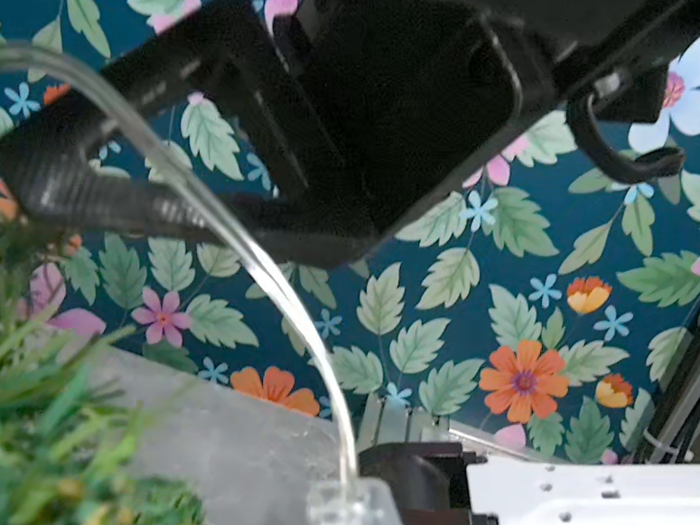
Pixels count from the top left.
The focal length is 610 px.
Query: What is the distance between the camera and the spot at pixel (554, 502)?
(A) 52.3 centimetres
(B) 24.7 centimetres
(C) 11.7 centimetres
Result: (B)
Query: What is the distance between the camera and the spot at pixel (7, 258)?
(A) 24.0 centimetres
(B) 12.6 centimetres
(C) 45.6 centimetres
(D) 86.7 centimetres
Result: (B)
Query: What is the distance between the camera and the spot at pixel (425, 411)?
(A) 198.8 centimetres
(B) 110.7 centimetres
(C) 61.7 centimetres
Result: (C)
